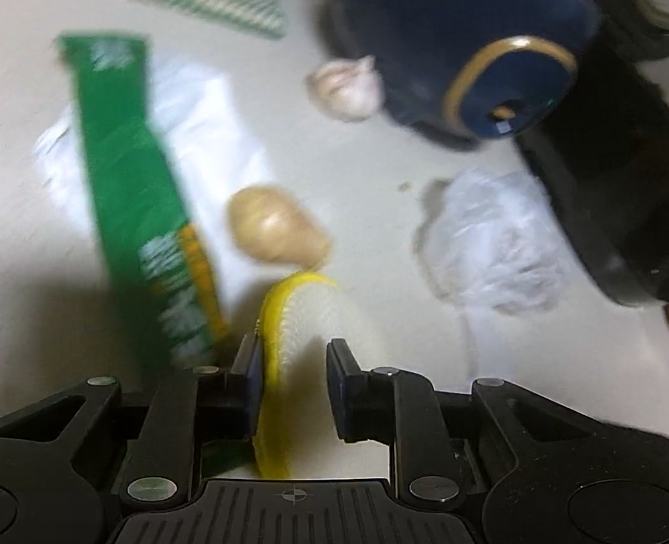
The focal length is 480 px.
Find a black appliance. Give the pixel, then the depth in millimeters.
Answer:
(630, 184), 390 millimeters

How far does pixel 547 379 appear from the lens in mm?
322

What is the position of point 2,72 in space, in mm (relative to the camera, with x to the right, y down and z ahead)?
(-194, -115, 213)

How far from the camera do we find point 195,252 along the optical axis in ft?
0.58

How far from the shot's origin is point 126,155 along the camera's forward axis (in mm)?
188

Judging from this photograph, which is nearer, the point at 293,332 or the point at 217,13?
the point at 293,332

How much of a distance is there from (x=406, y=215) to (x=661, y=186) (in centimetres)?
26.2

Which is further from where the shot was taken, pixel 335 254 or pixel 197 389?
pixel 335 254

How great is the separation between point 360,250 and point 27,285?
0.19m

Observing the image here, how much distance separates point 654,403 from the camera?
1.323ft

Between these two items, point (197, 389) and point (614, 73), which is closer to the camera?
point (197, 389)

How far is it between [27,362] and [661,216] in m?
0.49

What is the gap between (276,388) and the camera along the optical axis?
14.5 cm

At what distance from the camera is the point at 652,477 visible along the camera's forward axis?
0.06 m

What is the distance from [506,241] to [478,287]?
0.04 m

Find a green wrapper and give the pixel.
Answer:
(125, 171)

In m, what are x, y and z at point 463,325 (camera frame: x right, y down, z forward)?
(0.084, 0.035, 0.303)

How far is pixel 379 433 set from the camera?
110 millimetres

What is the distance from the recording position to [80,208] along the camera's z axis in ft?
0.67
